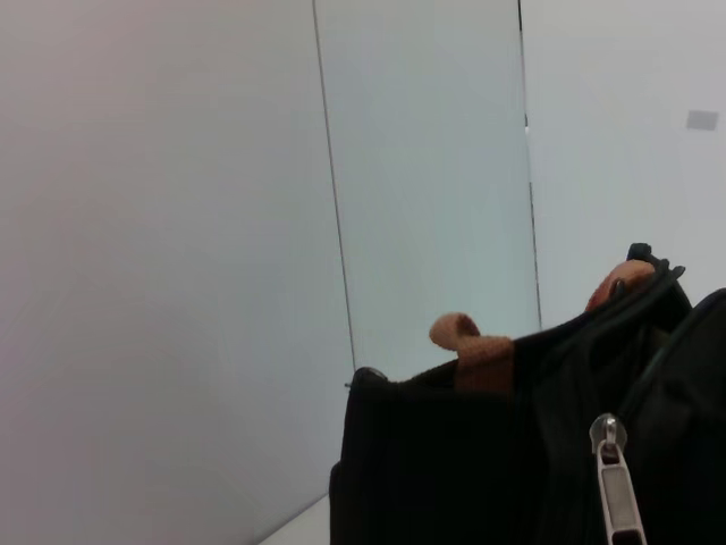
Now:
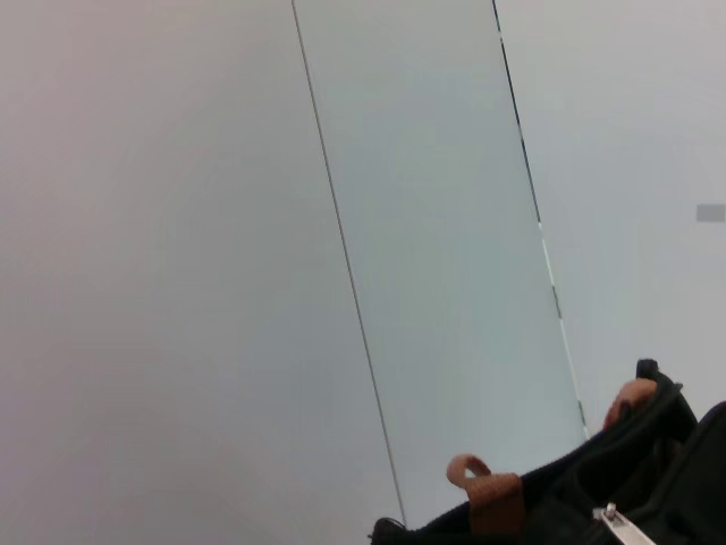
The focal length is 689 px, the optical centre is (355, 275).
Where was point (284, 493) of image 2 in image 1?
[242, 355]
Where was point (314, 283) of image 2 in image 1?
[290, 142]
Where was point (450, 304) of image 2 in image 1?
[428, 186]
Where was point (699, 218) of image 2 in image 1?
[690, 127]
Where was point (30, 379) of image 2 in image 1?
out of view
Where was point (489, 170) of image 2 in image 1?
[483, 49]
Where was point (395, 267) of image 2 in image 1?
[376, 138]
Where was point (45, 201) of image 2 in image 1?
out of view
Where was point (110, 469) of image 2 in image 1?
[58, 310]
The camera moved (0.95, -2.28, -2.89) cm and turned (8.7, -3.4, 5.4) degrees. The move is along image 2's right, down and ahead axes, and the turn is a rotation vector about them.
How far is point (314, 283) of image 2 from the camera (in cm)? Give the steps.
In image 1: (290, 142)
Lens distortion: small
Corrected for the turn = (290, 142) rotated by (-8.7, 3.4, -5.4) degrees = (325, 253)
Parallax in y = 253 - 283 = -30 px
Pixels from centre = 253 - 275 = -22 px
Depth = (focal length × move down - pixels from centre × move ahead) / parallax = (689 × (-2.28) - (-22) × (-2.89)) / (-30) = (-1570.92 - 63.58) / (-30) = -1634.5 / (-30) = 54.5 cm
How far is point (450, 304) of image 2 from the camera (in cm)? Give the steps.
In image 1: (428, 186)
Lens distortion: small
Corrected for the turn = (428, 186) rotated by (-8.7, 3.4, -5.4) degrees = (465, 282)
Parallax in y = 282 - 304 = -22 px
Pixels from centre = 282 - 275 = 7 px
Depth = (focal length × move down - pixels from centre × move ahead) / parallax = (689 × (-2.28) - 7 × (-2.89)) / (-22) = (-1570.92 - (-20.23)) / (-22) = -1550.69 / (-22) = 70.5 cm
